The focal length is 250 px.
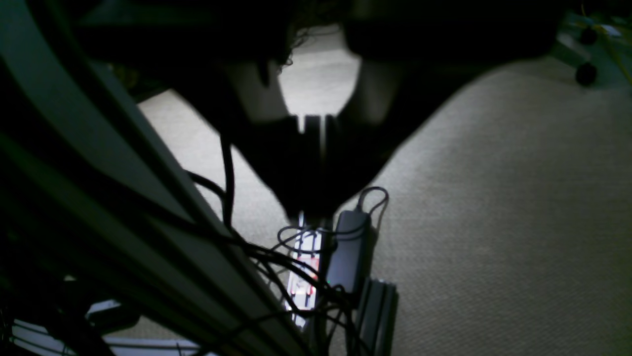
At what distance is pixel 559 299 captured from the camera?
49.3 cm

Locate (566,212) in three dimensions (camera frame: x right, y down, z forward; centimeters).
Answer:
(58.2, 8.2, 61.0)

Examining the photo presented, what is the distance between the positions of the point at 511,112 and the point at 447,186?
412mm

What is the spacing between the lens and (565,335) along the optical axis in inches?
17.77

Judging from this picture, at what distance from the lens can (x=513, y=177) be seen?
0.707 metres

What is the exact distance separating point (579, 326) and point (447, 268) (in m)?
0.231

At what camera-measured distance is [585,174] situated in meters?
0.668

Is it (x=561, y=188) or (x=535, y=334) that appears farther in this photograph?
(x=561, y=188)

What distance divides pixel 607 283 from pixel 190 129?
1.377m

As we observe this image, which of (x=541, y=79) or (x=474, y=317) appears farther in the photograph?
(x=541, y=79)

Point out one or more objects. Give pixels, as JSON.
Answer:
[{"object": "grey frame rail", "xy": [124, 163]}, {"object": "black adapter", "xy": [348, 251]}, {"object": "power strip", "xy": [301, 287]}]

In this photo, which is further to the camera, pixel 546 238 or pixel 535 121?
pixel 535 121

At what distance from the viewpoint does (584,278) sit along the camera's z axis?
508 mm

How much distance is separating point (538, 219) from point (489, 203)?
0.319ft

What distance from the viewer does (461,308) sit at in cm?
51.7

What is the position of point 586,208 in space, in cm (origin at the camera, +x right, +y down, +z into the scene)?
(63.1, 7.3, 60.5)

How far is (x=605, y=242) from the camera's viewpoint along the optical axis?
1.782 feet

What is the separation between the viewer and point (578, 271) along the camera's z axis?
51.8cm
